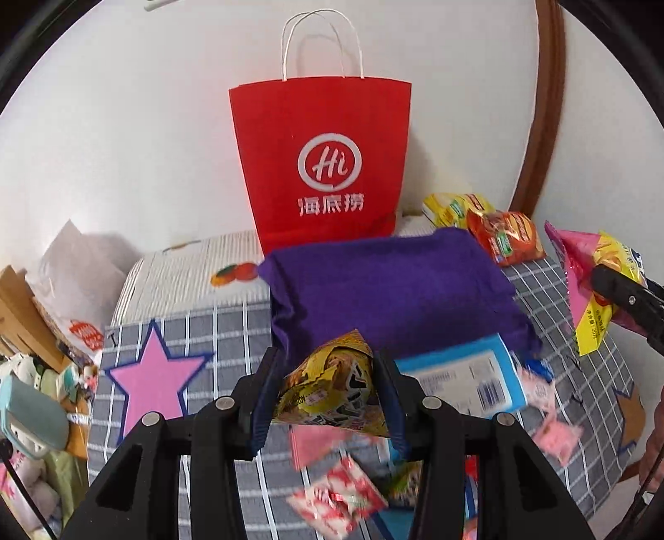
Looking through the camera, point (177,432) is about 57 mm away.
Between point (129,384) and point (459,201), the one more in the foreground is point (129,384).
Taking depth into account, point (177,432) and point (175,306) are 336 mm apart.
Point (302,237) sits 391 mm from the camera.
